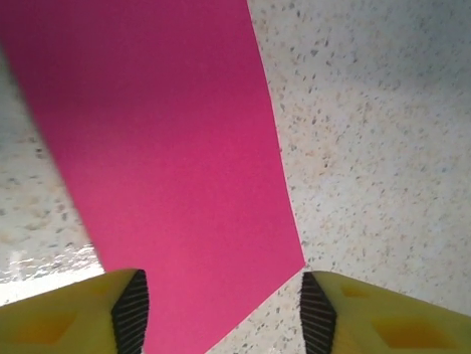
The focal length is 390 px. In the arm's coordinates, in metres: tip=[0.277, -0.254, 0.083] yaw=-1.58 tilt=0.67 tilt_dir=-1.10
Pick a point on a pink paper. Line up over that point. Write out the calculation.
Pink paper: at (114, 3)
Spot straight below the gripper: (117, 204)
Offset right in the picture ≈ 0.001 m
Offset up in the picture ≈ 0.075 m
Picture right, in the arm's axes = (cos(yaw), sin(yaw)) = (cos(-1.58), sin(-1.58)) = (-0.009, -1.000)
Picture up, in the arm's axes = (-sin(yaw), cos(yaw)) = (1.000, -0.009)
Move = offset right · picture right + offset up · picture up = 0.001 · (-0.009, -1.000) + 0.075 · (1.000, -0.009) = (0.075, -0.002) m
New position = tip + move = (0.277, -0.254) + (0.075, -0.002) = (0.352, -0.256) m
Length of the move = √(0.075² + (-0.002)²) = 0.075 m
Lined up before moving (within 0.02 m)? 0.075 ≥ 0.02, so no
